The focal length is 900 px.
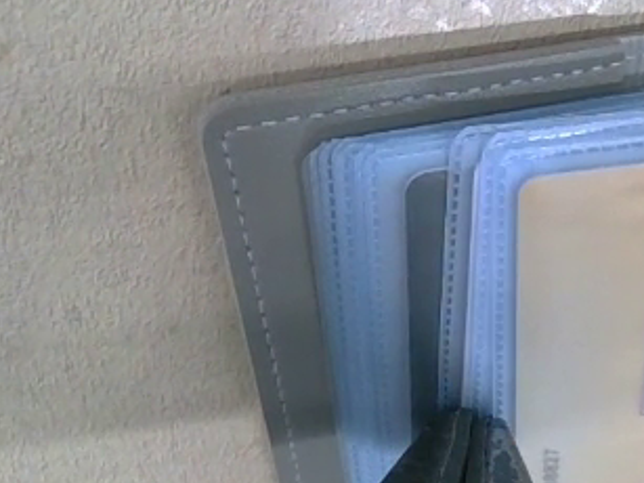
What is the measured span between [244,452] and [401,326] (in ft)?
0.129

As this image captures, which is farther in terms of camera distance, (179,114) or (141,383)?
(141,383)

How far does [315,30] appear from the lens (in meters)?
0.119

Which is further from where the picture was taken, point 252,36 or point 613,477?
point 613,477

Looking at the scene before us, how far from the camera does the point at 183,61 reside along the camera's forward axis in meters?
0.119

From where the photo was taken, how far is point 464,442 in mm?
130

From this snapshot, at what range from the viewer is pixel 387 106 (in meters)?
0.125

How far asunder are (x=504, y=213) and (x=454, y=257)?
12 mm

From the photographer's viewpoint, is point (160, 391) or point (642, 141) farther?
point (160, 391)

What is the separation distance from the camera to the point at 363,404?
0.146m

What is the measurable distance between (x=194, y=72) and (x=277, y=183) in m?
0.019

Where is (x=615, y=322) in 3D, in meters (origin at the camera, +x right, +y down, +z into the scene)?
(0.044, 0.012, 0.131)

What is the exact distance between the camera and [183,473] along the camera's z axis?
157 millimetres

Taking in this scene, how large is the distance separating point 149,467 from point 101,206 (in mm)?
50

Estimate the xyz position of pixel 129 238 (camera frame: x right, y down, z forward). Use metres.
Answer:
(-0.025, 0.000, 0.132)

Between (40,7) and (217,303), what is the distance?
4.7cm

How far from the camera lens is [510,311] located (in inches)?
5.10

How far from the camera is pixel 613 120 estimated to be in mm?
118

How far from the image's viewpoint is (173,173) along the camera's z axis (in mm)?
127

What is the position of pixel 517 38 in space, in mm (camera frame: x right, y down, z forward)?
(27, -28, 124)

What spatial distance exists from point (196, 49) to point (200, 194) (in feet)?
0.068
